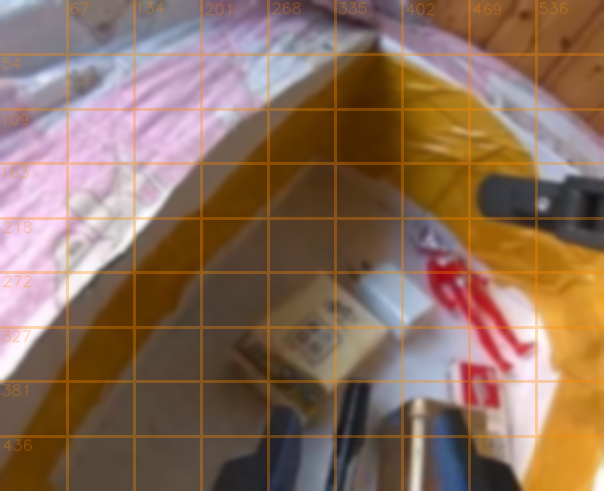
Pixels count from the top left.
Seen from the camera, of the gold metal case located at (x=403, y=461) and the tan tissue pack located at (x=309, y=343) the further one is the tan tissue pack.
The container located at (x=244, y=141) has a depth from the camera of 19.8 cm.
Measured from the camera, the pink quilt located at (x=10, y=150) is 28.5 cm away.
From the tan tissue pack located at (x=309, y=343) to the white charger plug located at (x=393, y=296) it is 7.0 cm.
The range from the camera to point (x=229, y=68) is 40.7 cm.
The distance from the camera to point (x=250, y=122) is 19.1 cm.
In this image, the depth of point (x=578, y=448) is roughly 19.5 cm.
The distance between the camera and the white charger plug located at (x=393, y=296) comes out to 28.3 cm.
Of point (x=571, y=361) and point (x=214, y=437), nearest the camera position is point (x=214, y=437).
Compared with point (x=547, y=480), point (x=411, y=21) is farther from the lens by 38.4 cm.
